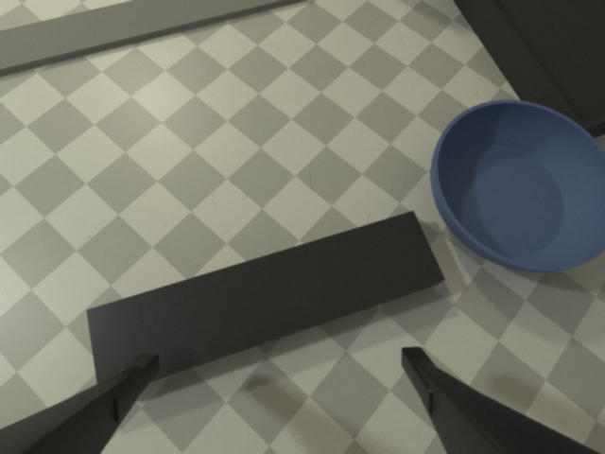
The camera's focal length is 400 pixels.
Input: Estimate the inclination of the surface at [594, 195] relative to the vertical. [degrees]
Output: 27
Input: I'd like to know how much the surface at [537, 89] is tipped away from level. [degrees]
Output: 90
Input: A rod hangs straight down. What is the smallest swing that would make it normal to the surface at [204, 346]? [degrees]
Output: 0
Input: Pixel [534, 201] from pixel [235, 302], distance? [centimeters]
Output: 15.2
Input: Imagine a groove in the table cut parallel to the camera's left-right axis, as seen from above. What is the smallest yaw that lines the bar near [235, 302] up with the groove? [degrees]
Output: 18
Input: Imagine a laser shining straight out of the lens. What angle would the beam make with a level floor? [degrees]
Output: 69
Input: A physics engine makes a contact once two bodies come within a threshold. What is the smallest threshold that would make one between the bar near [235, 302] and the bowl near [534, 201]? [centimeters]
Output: 1.0
